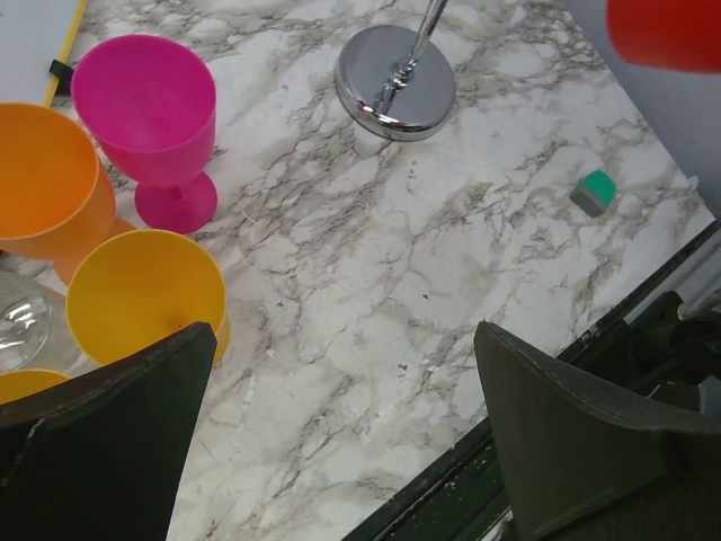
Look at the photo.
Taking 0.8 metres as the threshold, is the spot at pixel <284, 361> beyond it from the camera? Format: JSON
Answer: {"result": false}
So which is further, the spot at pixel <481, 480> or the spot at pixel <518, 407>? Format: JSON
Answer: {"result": "spot at pixel <481, 480>"}
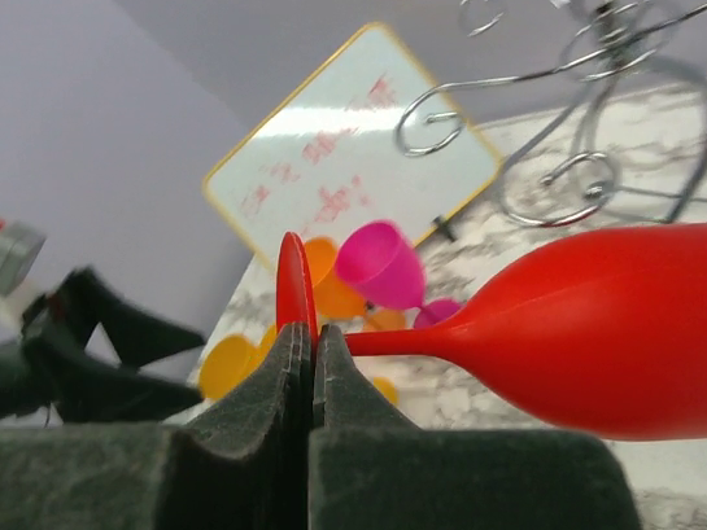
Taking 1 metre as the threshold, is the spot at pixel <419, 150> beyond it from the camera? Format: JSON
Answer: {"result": false}
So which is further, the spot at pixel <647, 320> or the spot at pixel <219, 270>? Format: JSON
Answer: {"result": "spot at pixel <219, 270>"}
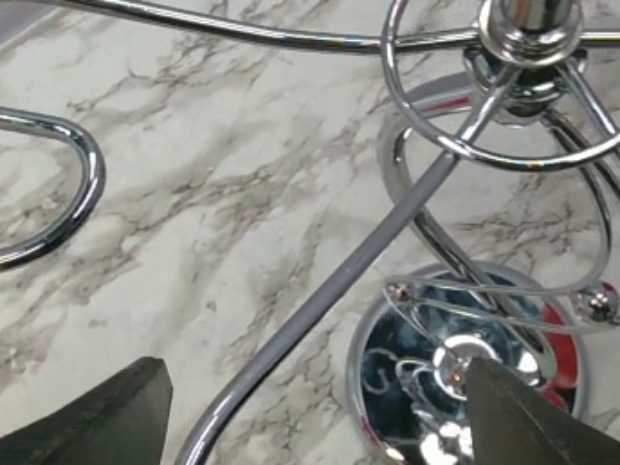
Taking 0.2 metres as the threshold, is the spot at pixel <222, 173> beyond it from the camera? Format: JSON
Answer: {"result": true}
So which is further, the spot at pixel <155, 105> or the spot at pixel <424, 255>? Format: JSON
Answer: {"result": "spot at pixel <155, 105>"}
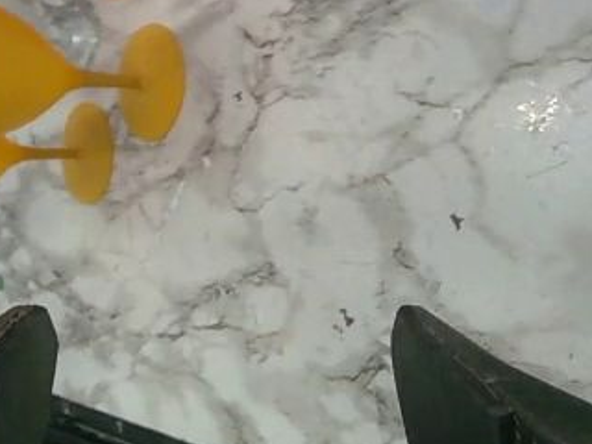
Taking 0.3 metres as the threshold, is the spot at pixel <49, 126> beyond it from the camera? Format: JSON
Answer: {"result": true}
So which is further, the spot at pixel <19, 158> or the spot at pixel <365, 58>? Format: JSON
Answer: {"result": "spot at pixel <19, 158>"}
